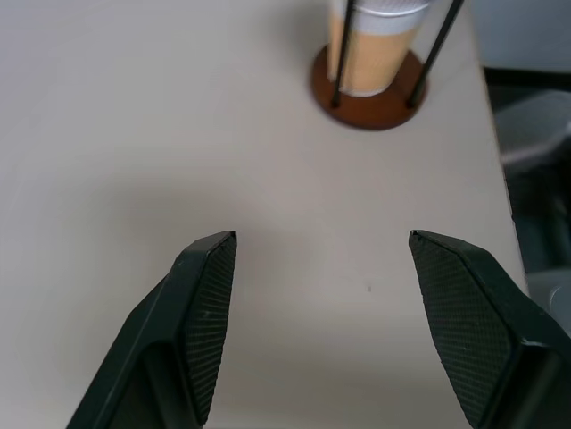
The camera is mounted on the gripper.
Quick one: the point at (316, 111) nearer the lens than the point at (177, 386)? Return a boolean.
False

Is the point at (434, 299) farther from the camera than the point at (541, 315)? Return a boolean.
True

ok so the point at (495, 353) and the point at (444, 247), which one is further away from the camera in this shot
Probably the point at (444, 247).

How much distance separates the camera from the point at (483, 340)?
I'd estimate 67 millimeters.

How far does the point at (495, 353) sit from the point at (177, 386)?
It comes to 58 millimeters.

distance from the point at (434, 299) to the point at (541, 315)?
They're about 29 millimeters apart.

